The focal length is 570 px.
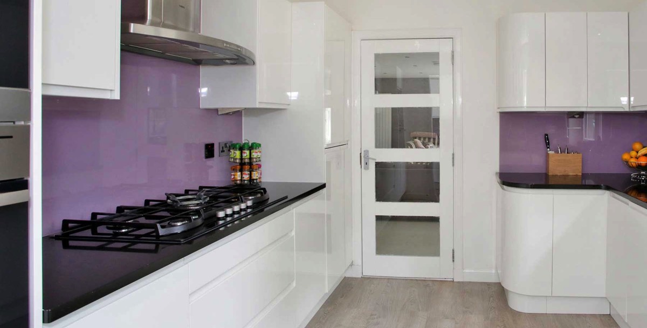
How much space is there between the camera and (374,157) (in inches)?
184

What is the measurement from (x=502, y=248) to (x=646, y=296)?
1.18 meters

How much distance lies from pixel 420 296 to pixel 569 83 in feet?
6.06

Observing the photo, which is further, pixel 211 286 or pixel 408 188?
pixel 408 188

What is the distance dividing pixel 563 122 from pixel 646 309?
178cm

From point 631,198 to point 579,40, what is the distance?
1.33 meters

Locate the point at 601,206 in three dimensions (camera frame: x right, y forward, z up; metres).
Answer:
(1.77, 3.66, -0.27)

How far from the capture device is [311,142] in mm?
3756

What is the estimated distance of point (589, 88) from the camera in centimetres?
398

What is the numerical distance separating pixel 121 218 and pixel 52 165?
37 cm

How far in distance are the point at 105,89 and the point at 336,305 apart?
2.64 m

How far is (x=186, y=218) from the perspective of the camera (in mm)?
2139

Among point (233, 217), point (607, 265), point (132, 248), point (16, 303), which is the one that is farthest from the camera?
point (607, 265)

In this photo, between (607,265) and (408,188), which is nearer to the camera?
(607,265)

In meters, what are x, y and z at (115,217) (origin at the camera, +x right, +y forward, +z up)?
(-0.83, 2.30, -0.21)

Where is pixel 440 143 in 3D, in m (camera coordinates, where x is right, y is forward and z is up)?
(0.93, 4.59, 0.16)

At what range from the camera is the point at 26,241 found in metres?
1.14

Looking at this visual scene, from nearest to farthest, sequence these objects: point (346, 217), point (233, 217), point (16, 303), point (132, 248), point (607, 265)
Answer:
point (16, 303) → point (132, 248) → point (233, 217) → point (607, 265) → point (346, 217)

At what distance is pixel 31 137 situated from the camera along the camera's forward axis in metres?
1.16

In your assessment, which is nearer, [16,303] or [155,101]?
[16,303]

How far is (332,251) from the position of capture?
4008 mm

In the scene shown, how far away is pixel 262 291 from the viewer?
2.54m

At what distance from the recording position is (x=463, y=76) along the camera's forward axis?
4.49 m
